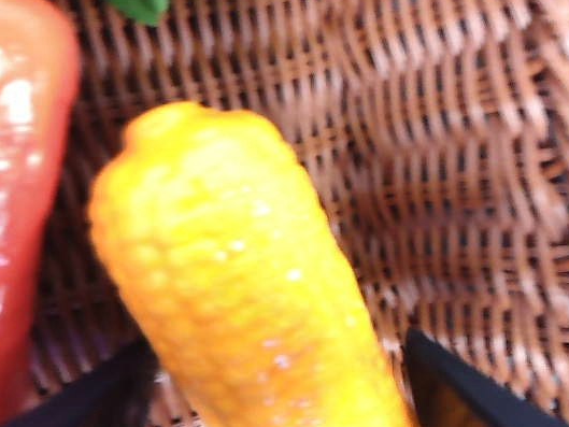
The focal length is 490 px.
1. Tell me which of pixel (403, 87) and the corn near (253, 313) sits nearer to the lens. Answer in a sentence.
Pretty sure it's the corn near (253, 313).
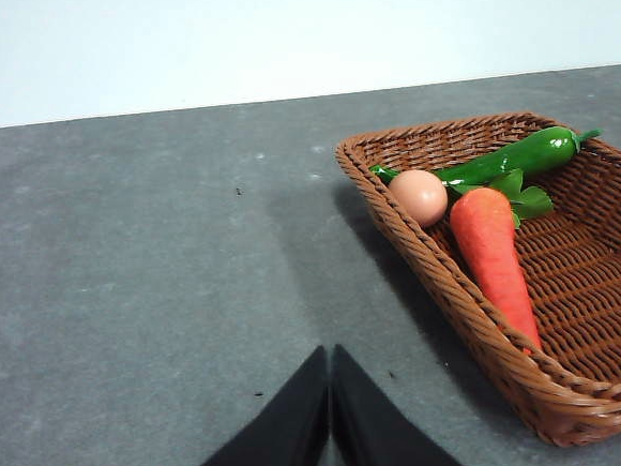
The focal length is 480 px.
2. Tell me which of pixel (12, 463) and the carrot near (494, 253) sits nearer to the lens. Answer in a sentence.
Pretty sure it's pixel (12, 463).
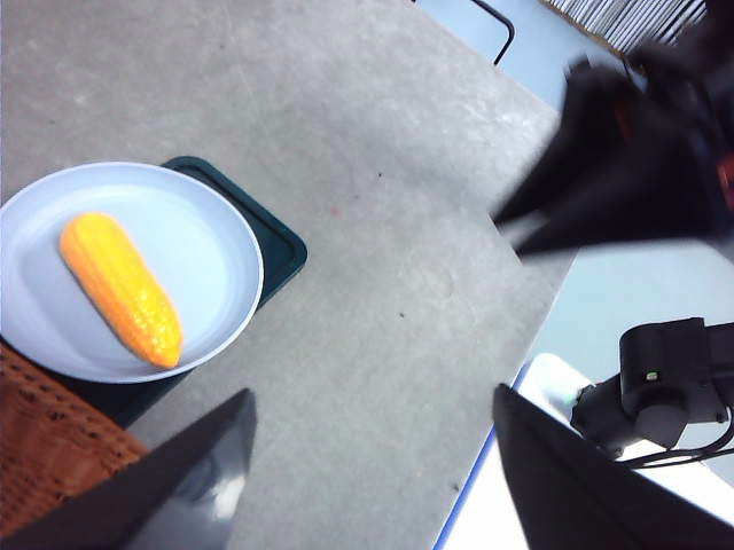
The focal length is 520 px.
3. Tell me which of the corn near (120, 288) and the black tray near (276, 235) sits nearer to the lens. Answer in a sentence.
Pretty sure it's the corn.
